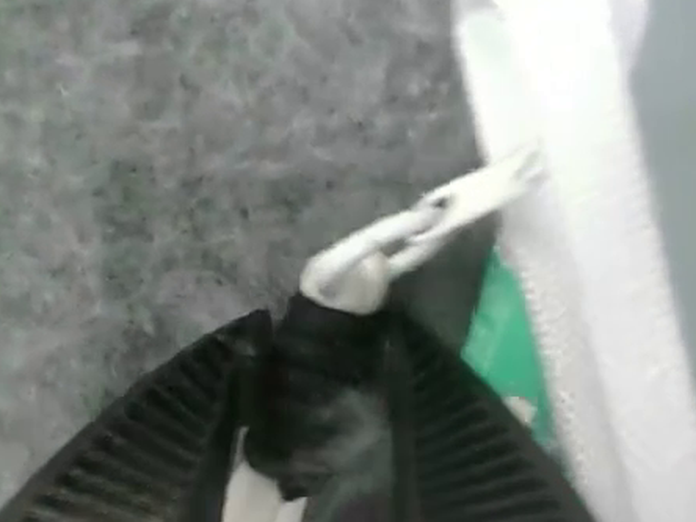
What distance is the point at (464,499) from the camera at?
Estimated at 9 cm.
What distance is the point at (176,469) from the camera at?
9 cm.
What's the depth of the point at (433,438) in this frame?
10 cm or so.
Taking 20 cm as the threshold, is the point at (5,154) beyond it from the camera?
No.
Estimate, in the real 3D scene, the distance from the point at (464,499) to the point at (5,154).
About 9 cm apart.
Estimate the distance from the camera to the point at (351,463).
I'd estimate 12 cm.
